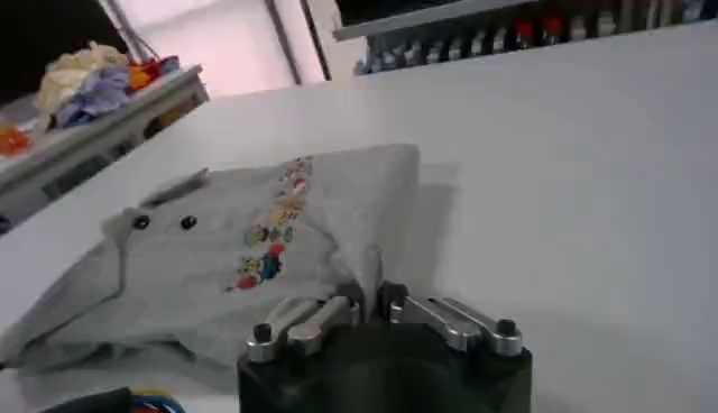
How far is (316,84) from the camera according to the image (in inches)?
24.30

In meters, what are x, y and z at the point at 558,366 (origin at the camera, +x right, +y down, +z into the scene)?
(0.088, 0.069, 0.167)

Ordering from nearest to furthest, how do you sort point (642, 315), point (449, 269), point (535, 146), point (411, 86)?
point (642, 315)
point (449, 269)
point (535, 146)
point (411, 86)

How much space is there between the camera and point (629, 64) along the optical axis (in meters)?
0.366

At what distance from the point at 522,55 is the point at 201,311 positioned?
0.459 metres

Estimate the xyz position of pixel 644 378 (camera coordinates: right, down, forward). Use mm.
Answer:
(117, 69, 153)

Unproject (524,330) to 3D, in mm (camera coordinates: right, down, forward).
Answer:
(81, 58, 185)

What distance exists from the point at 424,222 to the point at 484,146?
10.6cm

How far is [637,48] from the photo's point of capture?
38.7cm

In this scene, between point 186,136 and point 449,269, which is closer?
point 449,269

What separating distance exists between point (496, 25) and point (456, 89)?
105.3 cm

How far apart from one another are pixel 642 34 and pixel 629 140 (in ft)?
0.756

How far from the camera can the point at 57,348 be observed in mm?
254

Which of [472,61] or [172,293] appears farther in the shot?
[472,61]

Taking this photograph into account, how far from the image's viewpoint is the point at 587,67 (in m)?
0.387

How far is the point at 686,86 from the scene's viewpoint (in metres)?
0.308

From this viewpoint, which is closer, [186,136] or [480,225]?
[480,225]

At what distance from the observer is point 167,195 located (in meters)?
0.381

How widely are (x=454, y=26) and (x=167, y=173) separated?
3.988 feet

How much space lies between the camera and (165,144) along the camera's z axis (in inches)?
24.13

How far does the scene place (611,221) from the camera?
0.221m

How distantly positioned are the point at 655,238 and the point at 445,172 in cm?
15.0

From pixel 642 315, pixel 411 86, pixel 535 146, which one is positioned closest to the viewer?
pixel 642 315
